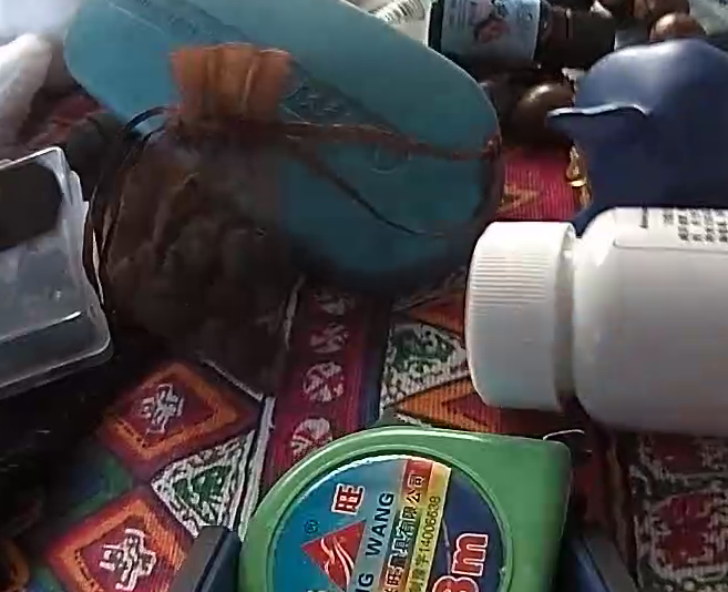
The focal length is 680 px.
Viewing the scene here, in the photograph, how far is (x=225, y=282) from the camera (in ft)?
0.542

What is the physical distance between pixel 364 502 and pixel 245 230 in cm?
8.3

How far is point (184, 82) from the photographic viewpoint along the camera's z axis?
0.530ft

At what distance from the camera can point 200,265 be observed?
166 mm

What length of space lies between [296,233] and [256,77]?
0.131 ft

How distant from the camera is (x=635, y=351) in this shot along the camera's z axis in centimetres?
11.0

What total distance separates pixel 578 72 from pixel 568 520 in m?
0.159

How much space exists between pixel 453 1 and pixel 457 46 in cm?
1.5

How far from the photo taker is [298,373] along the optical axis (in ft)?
0.542

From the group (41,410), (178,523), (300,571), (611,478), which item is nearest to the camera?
(300,571)

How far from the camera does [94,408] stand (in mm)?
173

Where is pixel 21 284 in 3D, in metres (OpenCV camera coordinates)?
(-0.094, -0.005, 0.171)

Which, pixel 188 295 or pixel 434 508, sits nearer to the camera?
pixel 434 508

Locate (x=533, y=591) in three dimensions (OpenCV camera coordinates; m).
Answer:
(0.025, 0.043, 0.090)

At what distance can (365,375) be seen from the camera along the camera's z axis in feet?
0.520

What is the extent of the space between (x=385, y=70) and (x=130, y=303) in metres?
0.090

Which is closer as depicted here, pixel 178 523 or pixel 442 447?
pixel 442 447

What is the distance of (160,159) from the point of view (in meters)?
0.170

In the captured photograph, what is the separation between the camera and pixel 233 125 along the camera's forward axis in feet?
0.533

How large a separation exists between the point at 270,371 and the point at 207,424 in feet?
0.066

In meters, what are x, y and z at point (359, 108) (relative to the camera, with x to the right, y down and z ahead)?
(-0.001, -0.046, 0.164)

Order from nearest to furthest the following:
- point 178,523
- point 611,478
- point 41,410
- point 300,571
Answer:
point 300,571, point 611,478, point 178,523, point 41,410

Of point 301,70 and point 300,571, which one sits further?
point 301,70
